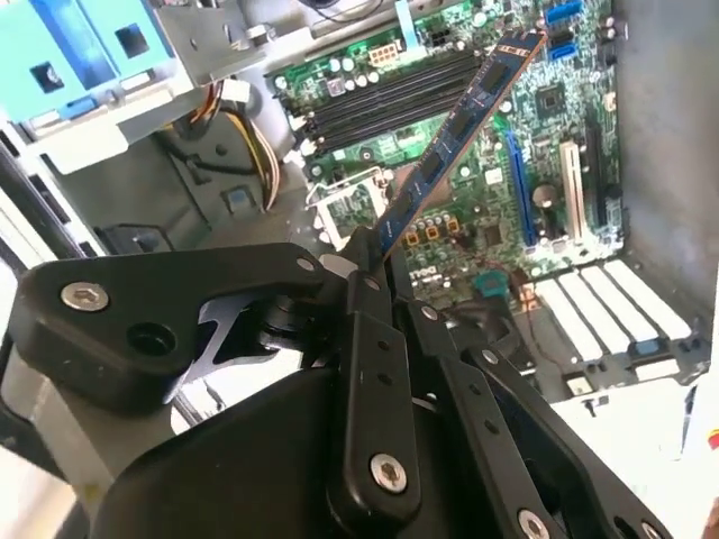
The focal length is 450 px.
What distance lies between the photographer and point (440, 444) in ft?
0.262

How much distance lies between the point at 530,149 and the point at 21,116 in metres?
0.335

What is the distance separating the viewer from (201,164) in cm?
37.6

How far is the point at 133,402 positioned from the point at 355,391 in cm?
3.4

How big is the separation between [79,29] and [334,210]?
0.229 m

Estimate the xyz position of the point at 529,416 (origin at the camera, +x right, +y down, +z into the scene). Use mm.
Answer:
(37, 32, 97)

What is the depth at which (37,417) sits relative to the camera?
0.224 feet

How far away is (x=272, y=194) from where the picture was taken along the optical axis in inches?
14.48

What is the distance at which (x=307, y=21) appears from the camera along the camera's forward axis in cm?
32.6

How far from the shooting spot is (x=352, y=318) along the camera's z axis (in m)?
0.097

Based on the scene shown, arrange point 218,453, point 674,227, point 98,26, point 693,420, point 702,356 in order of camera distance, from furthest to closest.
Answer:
point 693,420 → point 674,227 → point 702,356 → point 98,26 → point 218,453

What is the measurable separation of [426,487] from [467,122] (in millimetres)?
106

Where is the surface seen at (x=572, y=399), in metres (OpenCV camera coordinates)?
(0.138, 0.084, 0.284)

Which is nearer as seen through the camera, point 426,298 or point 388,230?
point 388,230

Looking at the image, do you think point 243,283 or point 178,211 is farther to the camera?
point 178,211

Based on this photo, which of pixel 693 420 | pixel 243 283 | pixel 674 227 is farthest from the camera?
pixel 693 420

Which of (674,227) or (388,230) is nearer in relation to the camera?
(388,230)

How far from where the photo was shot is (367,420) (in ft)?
0.226

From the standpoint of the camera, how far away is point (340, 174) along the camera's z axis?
36.8 cm

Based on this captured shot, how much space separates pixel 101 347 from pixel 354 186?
0.310 meters

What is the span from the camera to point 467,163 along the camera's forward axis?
0.365 metres

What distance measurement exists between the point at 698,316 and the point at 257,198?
35.6 centimetres

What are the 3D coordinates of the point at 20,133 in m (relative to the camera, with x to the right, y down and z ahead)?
(-0.159, -0.064, 0.207)
